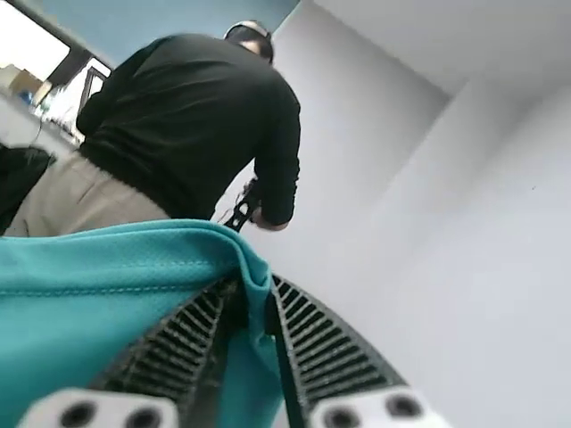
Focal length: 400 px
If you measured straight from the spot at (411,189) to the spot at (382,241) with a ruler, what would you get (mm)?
~307 millimeters
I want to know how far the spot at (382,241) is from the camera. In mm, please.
~2027 millimeters
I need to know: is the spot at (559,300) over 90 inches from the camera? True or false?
False
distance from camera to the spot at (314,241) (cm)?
~232.5 centimeters
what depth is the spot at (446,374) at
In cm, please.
~123.6 centimeters
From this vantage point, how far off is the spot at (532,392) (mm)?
~966 millimeters
